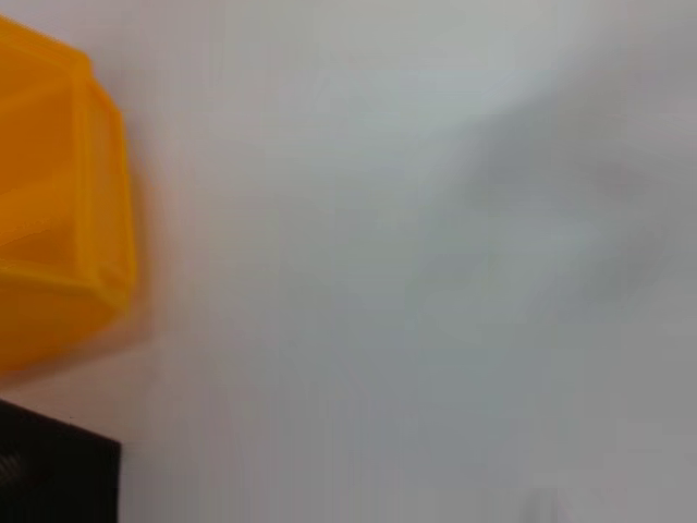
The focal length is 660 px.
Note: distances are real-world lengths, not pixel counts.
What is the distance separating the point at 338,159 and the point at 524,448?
16.6 cm

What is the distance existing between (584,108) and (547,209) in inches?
2.25

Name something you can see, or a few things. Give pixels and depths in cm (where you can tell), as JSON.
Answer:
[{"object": "pen holder", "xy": [45, 469], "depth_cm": 24.4}, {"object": "trash can", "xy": [53, 219]}]

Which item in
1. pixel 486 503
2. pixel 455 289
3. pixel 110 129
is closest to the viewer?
pixel 486 503

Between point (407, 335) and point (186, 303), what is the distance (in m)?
0.11

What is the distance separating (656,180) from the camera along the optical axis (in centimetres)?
28.8

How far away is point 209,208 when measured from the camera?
0.35 m

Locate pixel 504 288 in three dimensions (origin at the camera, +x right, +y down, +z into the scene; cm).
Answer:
(7.0, 1.0, 28.4)

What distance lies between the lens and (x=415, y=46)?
360 millimetres

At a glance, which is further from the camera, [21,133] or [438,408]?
[21,133]

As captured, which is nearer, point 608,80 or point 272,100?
point 608,80

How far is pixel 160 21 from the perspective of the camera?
427mm

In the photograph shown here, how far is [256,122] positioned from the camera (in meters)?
0.37

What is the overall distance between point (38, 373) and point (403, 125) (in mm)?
219

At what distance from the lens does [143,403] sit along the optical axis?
30.6 centimetres

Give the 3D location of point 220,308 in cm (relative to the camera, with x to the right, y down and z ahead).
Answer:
(-5.8, 2.2, 31.8)

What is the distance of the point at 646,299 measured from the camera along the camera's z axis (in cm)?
26.7

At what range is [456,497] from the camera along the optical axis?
0.25 m
